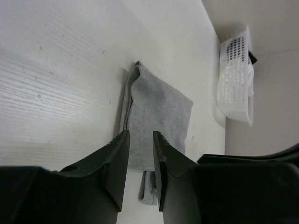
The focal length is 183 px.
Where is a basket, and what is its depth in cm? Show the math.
Pixel: (236, 79)
Endpoints: (234, 119), (237, 34)
Size in pixels = √((237 - 234)² + (119 - 34)²) = 85 px
Physical size ≈ 33.3 cm
Distance = focal length · physical size / size in pixels = 183 · 33.3 / 85 = 71.7 cm
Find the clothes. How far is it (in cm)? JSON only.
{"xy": [159, 112], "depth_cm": 30.8}
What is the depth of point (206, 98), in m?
0.578
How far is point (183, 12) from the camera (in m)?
0.443
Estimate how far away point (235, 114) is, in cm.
70.2
